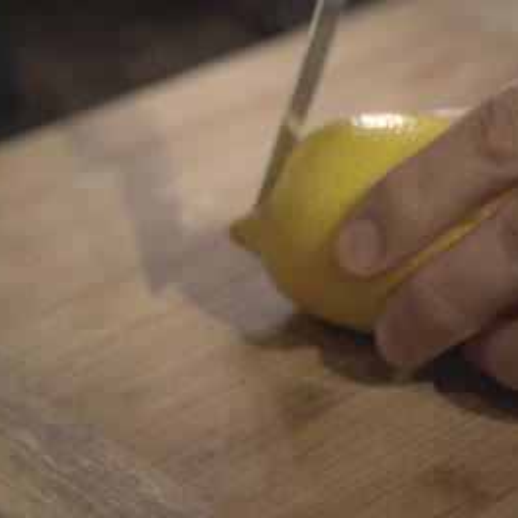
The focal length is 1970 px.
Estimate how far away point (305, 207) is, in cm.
54.3
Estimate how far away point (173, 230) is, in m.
0.628
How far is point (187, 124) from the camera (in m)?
0.689
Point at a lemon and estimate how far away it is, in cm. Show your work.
Location: (326, 207)
Opposite edges: (293, 301), (389, 114)
Span in the image = √((389 - 293)² + (301 - 114)²) = 210 px
Real span ≈ 5.8 cm
Depth = focal length · real span / span in the image = 1970 · 5.8 / 210 = 54.4 cm
